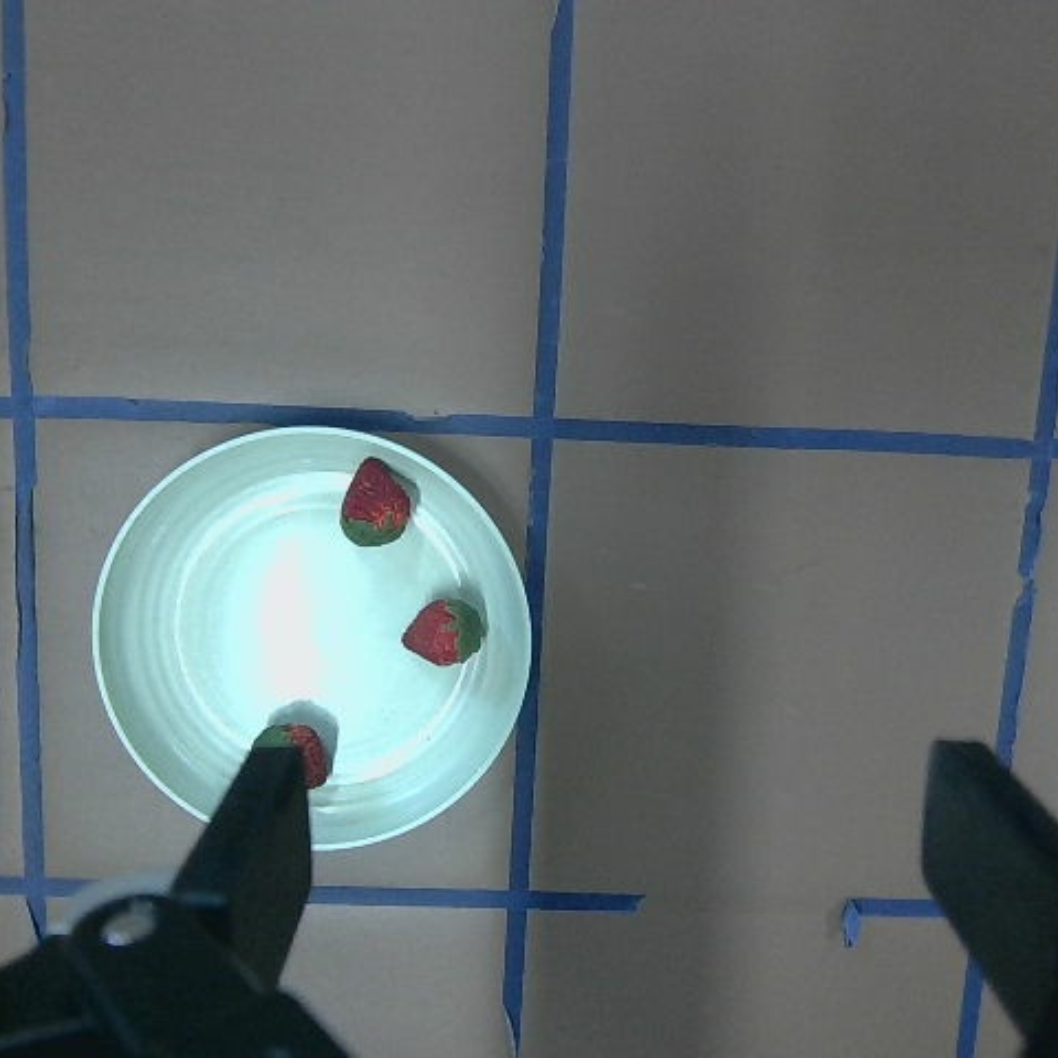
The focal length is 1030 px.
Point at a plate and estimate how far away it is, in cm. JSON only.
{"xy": [239, 642], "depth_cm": 47.9}
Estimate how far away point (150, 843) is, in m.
0.501
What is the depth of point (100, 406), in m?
0.464
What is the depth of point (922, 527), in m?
0.490
